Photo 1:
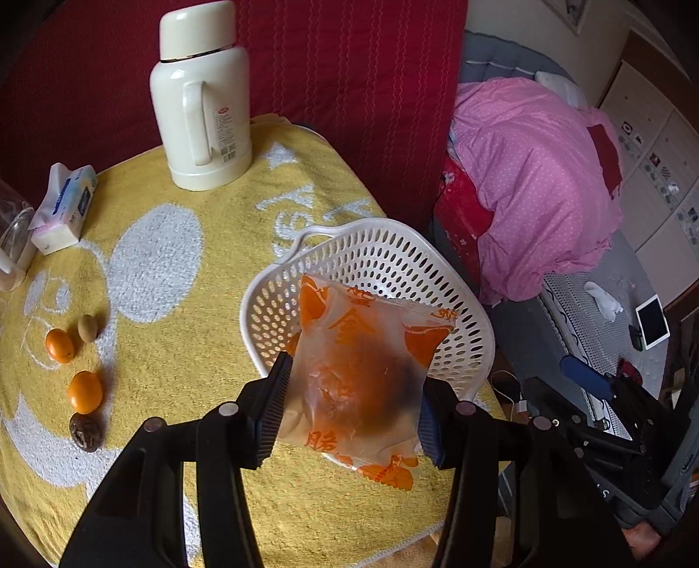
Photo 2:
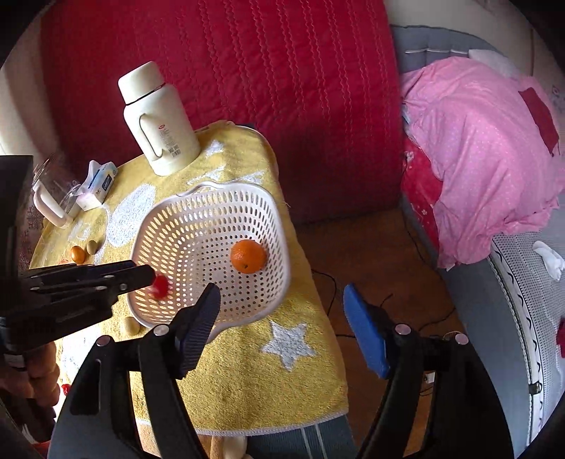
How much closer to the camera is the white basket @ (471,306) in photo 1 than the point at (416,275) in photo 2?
68.7 cm
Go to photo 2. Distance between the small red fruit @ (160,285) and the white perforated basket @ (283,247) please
13.3 cm
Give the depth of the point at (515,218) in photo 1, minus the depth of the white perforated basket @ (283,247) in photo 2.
61.5 cm
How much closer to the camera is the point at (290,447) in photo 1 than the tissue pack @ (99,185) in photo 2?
20.9 cm
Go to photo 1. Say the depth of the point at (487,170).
91.0 cm
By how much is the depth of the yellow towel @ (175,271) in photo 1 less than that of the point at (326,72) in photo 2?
46.1 cm
